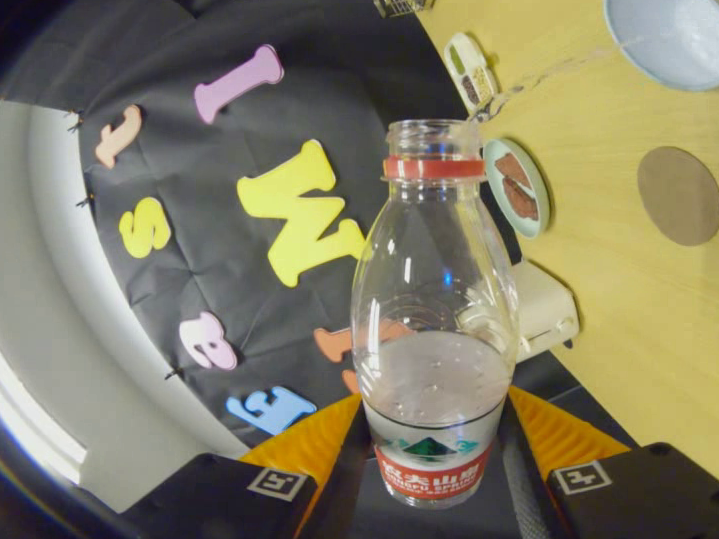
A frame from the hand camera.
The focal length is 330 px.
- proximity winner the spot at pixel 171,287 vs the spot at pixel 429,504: The spot at pixel 429,504.
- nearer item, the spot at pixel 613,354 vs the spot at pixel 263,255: The spot at pixel 613,354.
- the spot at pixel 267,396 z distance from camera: 104.1 cm.
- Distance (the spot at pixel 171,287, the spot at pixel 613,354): 125.4 cm.
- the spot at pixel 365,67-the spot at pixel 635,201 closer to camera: The spot at pixel 635,201.
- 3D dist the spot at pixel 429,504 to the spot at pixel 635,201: 38.3 cm.
